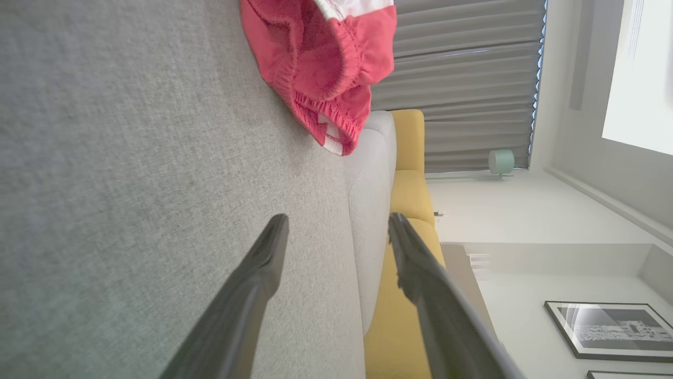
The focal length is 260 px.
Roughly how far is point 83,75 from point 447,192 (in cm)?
323.2

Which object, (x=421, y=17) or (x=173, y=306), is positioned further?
(x=421, y=17)

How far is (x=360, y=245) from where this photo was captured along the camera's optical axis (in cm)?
72.1

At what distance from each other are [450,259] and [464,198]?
3.999ft

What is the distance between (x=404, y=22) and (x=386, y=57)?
12.356 feet

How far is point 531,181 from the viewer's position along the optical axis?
9.966 feet

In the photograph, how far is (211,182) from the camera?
0.137m

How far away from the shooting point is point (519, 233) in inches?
79.58

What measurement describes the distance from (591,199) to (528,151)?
1179 mm

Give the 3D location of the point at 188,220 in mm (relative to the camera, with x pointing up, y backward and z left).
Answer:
(-9, -124, 73)

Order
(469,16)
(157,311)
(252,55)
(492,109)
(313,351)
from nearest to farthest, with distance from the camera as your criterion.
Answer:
(157,311)
(252,55)
(313,351)
(469,16)
(492,109)

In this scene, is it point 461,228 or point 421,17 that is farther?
point 421,17

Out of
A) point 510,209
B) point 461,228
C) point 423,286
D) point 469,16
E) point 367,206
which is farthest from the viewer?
point 469,16

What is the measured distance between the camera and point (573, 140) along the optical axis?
2896 millimetres

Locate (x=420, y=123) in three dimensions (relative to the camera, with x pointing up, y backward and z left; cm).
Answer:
(84.0, -277.7, -89.9)

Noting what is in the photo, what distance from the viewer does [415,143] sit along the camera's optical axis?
2807 millimetres

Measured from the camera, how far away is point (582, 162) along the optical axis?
9.076 ft

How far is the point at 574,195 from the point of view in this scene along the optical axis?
8.440 ft

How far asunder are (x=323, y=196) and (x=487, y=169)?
13.133 ft

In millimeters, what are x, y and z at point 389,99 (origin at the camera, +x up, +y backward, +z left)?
(1417, -3566, -731)

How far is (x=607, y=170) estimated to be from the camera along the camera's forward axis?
240.2 cm

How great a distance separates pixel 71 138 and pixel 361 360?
21.39 inches

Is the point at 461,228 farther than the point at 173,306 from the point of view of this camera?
Yes
